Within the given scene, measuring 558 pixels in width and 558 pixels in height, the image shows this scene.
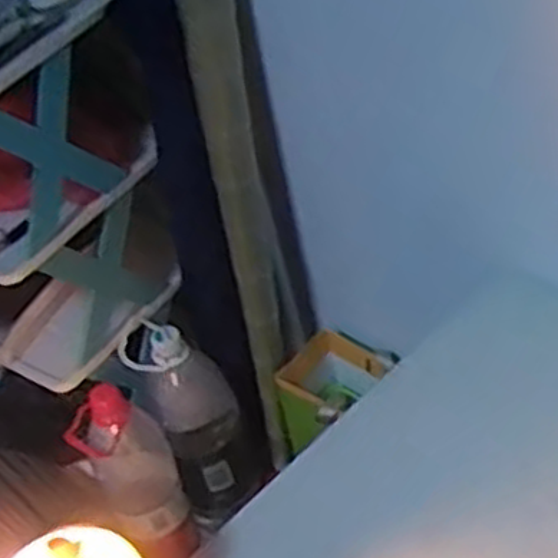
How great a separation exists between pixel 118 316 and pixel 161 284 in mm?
55

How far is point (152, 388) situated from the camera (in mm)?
1006

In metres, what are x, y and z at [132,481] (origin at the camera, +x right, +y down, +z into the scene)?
(-0.156, 0.216, 1.033)

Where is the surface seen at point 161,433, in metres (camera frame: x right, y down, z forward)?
(-0.125, 0.165, 1.030)

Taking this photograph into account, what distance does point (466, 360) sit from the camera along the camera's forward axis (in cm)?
76.7

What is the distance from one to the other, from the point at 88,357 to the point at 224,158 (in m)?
0.267

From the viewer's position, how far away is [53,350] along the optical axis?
1.015m

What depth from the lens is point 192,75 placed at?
0.879 metres

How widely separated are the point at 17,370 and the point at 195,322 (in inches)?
7.55

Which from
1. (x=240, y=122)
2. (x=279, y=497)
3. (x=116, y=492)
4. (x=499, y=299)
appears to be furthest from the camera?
(x=116, y=492)

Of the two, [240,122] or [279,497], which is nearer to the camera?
[279,497]

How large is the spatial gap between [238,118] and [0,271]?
0.263m

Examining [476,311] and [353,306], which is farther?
[353,306]

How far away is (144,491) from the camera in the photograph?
3.414 ft

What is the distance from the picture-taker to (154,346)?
987 mm

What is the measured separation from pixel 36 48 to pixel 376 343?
517mm

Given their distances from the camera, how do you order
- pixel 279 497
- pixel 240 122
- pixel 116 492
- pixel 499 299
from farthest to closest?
pixel 116 492 > pixel 240 122 > pixel 499 299 > pixel 279 497

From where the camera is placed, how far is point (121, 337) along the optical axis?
100.8cm

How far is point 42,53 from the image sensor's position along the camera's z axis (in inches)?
32.95

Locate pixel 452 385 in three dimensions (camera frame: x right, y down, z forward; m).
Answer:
(0.135, 0.082, 0.752)

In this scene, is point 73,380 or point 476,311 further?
point 73,380

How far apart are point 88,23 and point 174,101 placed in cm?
10.8

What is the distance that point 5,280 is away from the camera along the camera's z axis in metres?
0.876
